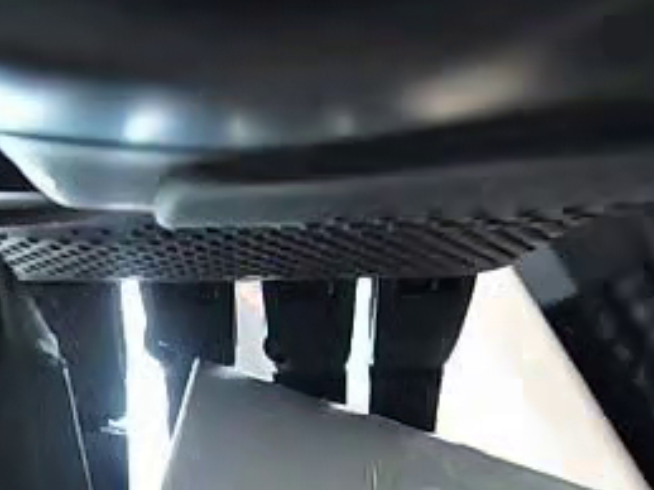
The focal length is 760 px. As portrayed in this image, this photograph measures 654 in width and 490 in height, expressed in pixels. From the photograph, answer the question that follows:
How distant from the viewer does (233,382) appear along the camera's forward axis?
0.378ft

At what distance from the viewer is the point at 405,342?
135 millimetres

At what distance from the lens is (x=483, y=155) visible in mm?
58

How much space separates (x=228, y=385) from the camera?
0.377 ft

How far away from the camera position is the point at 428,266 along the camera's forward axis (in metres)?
0.087

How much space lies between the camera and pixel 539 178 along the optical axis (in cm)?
6.0

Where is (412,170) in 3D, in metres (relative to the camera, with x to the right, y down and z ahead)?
(0.006, -0.005, 0.058)

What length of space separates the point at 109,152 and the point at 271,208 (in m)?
0.012

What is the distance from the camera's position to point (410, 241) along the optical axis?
7.9 centimetres

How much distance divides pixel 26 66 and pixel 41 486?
0.099 ft

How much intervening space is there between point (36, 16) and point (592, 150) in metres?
0.038

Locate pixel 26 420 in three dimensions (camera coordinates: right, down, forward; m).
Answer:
(-0.023, 0.013, 0.055)

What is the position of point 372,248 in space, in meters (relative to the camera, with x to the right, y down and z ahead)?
(0.005, 0.001, 0.081)

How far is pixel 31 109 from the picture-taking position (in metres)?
0.050

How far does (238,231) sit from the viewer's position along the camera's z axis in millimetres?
80

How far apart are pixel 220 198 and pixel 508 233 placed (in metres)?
0.034
